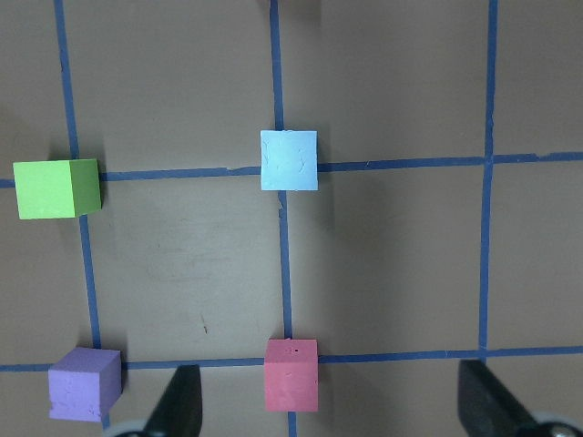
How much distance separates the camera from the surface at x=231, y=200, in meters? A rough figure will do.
It's about 0.50 m away.

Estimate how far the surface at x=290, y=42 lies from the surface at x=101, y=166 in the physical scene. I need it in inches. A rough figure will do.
Somewhere around 10 in.

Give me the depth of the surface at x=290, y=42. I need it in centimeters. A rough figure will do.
Roughly 47 cm from the viewpoint.

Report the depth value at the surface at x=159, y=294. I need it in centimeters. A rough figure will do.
Approximately 52 cm.

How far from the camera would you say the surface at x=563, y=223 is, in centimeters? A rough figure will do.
I'd estimate 50 cm.

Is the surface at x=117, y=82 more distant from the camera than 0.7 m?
No

